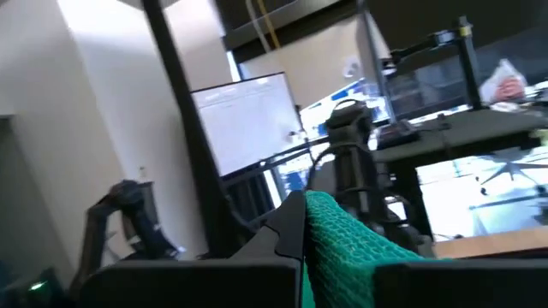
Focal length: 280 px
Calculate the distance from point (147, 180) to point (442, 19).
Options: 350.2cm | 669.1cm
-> 350.2cm
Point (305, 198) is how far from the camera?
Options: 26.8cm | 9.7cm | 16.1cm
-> 9.7cm
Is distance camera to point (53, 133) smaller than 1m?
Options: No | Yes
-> No
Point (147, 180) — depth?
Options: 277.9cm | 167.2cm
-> 277.9cm
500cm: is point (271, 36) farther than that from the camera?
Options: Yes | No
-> No
